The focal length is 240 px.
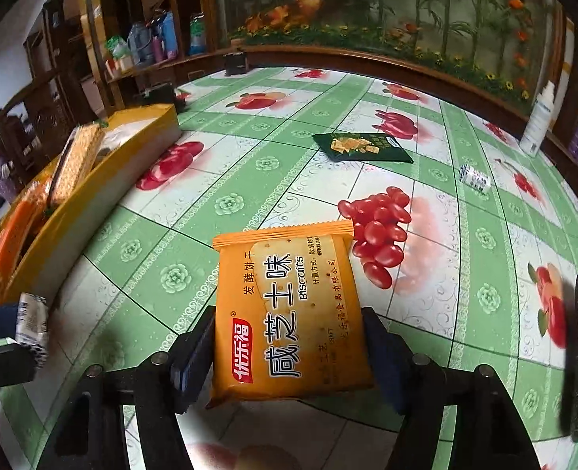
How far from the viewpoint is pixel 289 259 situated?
12.2cm

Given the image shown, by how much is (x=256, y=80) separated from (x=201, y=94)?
11.4cm

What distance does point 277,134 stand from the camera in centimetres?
25.2

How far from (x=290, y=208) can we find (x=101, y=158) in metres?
0.230

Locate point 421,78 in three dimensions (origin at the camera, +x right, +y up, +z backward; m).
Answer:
(0.599, 0.717, -0.809)

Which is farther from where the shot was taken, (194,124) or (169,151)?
(194,124)

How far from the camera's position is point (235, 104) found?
32.6cm

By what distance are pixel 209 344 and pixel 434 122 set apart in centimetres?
39.8

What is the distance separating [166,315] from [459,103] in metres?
1.278

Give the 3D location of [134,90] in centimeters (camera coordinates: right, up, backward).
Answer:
(-121.1, 115.7, -138.3)

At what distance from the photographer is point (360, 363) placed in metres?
0.088

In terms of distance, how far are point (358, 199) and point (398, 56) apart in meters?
1.123

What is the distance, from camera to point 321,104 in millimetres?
313

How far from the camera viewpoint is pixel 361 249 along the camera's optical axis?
14.9cm

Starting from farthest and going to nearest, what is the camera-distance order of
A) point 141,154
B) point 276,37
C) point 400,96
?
point 276,37 > point 400,96 > point 141,154

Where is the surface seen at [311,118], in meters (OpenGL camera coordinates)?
(0.028, 0.145, -0.278)

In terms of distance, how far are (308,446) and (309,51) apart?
1288 millimetres

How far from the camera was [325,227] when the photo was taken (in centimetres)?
13.6

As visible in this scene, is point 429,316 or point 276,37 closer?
point 429,316

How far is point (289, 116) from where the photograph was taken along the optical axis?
28.4cm

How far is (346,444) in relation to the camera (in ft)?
0.259

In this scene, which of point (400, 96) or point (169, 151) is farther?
point (400, 96)

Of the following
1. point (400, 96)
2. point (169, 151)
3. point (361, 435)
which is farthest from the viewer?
point (400, 96)
